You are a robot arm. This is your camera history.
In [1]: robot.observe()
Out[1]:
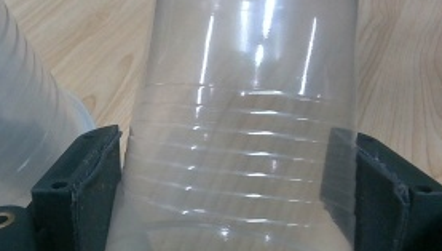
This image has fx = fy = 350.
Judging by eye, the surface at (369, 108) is 23.5cm from the camera.
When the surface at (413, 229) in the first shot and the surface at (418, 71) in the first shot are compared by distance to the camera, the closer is the surface at (413, 229) in the first shot.
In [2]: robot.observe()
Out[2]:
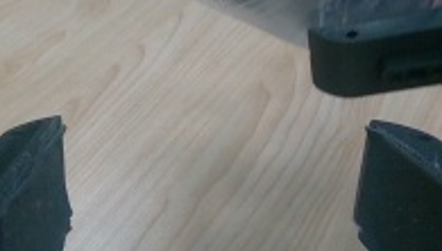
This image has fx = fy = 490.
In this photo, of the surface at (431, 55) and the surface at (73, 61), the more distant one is the surface at (73, 61).
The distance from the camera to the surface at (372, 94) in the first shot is 24.3cm.
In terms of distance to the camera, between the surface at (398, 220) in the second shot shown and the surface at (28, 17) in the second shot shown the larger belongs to the surface at (28, 17) in the second shot shown.
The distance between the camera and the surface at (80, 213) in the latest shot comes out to 25.9cm.
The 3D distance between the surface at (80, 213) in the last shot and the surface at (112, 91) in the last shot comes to 10.6cm.
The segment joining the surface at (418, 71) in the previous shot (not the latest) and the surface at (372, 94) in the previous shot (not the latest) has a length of 4.4cm.
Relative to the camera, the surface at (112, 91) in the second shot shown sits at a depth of 33.8cm.
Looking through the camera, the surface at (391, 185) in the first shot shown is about 7.4cm away.
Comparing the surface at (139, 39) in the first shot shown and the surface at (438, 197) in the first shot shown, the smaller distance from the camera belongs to the surface at (438, 197) in the first shot shown.
